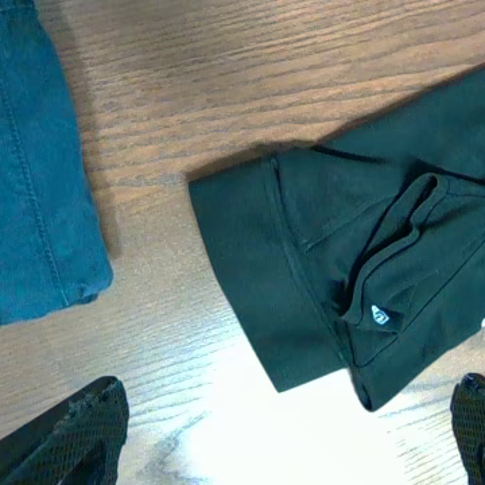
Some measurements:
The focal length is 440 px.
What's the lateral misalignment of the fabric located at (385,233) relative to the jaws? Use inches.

3.1 in right, more or less.

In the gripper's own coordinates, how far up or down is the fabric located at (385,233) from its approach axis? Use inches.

Move 3.3 in down.

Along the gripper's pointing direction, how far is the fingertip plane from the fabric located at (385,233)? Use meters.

Something like 0.264 m.

